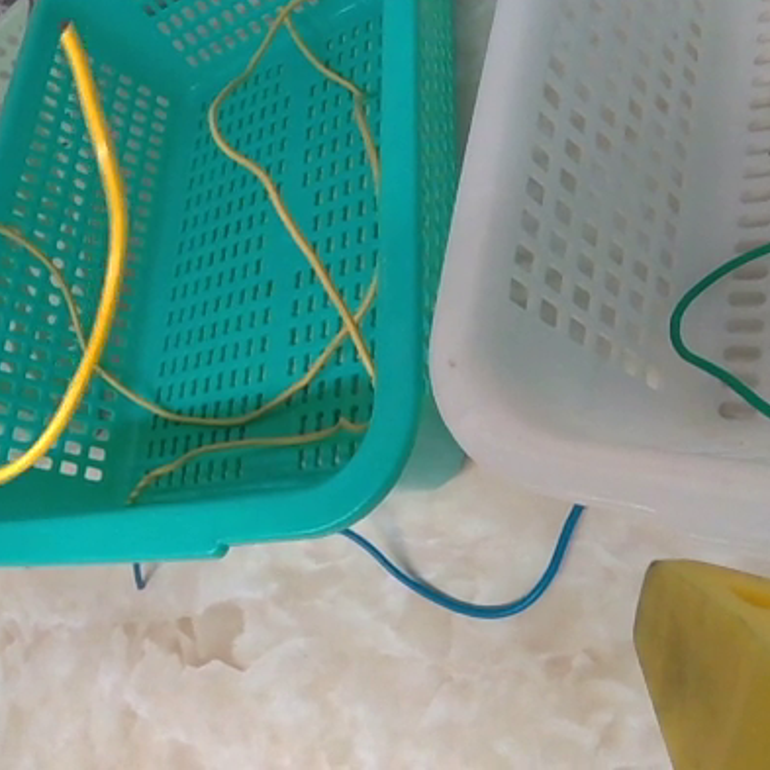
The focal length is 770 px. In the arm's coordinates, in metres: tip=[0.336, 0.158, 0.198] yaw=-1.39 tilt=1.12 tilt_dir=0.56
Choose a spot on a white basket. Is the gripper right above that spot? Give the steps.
White basket: at (622, 124)
Going straight down, the gripper lands at: (696, 691)
Gap right in the picture ≈ 0.032 m, after correcting for the viewing angle (in raw pixels, the point is left of the landing spot)
Gap up in the picture ≈ 0.158 m
Picture right, in the arm's axes = (cos(yaw), sin(yaw)) = (cos(-1.39), sin(-1.39)) = (0.180, -0.984)
Picture up, in the arm's axes = (-sin(yaw), cos(yaw)) = (0.984, 0.180)
Move = gap right * picture right + gap up * picture up = 0.032 * (0.180, -0.984) + 0.158 * (0.984, 0.180) = (0.161, -0.003) m
Goal = tip + move = (0.336, 0.158) + (0.161, -0.003) = (0.497, 0.155) m
Distance to move = sqrt(0.161^2 + (-0.003)^2) = 0.161 m
Lined up (within 0.02 m)? 0.161 >= 0.02, so no
